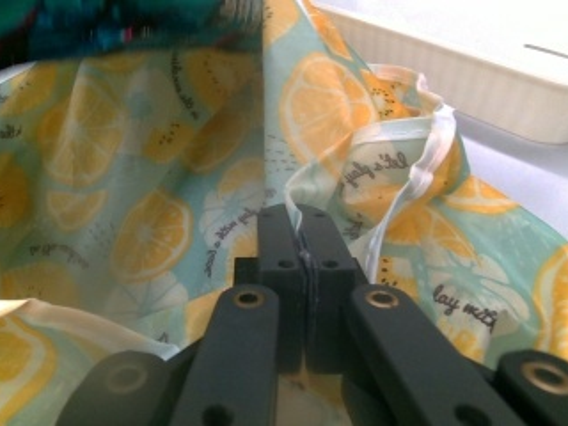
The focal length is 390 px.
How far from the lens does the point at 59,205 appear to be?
169mm

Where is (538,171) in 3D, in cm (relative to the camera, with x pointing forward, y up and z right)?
(18.8, 2.0, 11.9)

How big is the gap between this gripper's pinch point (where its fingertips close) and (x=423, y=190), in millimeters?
42

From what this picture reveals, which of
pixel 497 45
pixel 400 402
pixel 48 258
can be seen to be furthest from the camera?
pixel 497 45

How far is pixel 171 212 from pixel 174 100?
0.181ft

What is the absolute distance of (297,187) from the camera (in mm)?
116

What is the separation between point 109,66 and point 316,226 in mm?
140

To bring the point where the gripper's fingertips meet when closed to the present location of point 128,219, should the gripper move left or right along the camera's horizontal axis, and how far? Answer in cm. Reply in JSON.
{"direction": "left", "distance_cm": 7.4}

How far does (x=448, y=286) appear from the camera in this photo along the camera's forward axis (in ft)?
0.346

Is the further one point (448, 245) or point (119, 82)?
point (119, 82)

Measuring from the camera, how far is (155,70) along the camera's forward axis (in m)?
0.181

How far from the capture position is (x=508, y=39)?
0.794ft

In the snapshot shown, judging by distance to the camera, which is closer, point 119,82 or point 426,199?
point 426,199

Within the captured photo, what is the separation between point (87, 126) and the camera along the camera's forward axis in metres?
0.174

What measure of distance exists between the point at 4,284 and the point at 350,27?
0.705ft

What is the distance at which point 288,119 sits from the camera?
131 mm

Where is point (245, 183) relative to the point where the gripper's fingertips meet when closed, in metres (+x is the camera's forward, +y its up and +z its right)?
(0.076, 0.021, -0.020)

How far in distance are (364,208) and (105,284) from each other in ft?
0.393

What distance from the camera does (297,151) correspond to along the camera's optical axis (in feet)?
0.414

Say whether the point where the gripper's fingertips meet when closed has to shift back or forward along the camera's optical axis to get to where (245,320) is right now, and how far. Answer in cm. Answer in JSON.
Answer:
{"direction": "back", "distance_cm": 5.0}

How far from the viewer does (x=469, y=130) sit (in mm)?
207

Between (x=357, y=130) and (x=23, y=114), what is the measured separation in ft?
0.496

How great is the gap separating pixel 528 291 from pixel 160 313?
13.4 centimetres

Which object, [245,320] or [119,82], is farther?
[119,82]

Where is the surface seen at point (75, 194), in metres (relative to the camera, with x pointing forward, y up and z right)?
(0.171, 0.009, -0.096)

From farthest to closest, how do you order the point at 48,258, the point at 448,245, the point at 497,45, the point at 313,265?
the point at 497,45 > the point at 48,258 > the point at 448,245 > the point at 313,265

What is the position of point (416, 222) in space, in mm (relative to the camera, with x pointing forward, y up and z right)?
(122, -3, 40)
